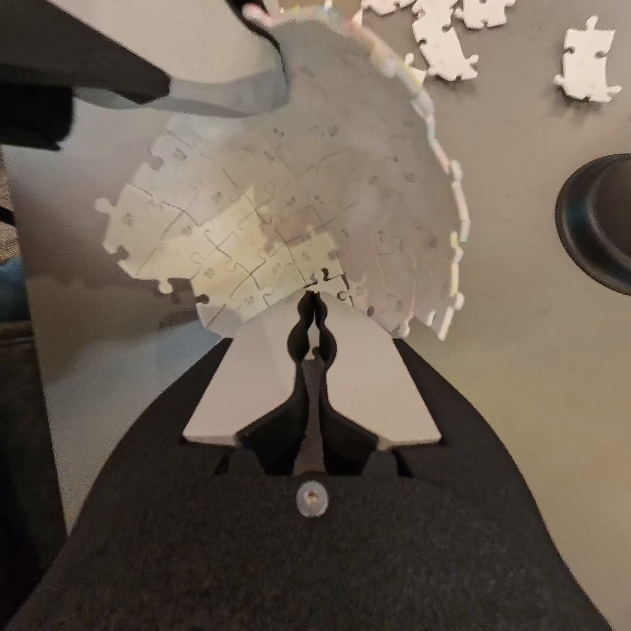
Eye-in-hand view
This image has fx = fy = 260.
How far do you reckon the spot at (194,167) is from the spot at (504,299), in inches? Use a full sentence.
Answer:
Measured point to point, the spot at (194,167) and the spot at (504,299) are 7.0 in apart.
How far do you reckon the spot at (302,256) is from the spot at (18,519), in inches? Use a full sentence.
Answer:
Measured point to point, the spot at (302,256) and the spot at (18,519) are 10.1 in apart.
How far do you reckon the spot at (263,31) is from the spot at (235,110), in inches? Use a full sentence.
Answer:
Measured point to point, the spot at (263,31) and the spot at (235,110) are 0.8 in apart.
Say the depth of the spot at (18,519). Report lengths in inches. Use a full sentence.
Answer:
From the viewpoint of this photo, the spot at (18,519) is 6.9 in away.
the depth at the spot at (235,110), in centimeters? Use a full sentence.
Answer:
Relative to the camera, the spot at (235,110) sits at a depth of 7.9 cm.
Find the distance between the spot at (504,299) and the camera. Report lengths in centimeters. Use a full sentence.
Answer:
The spot at (504,299) lies at roughly 15.3 cm from the camera.
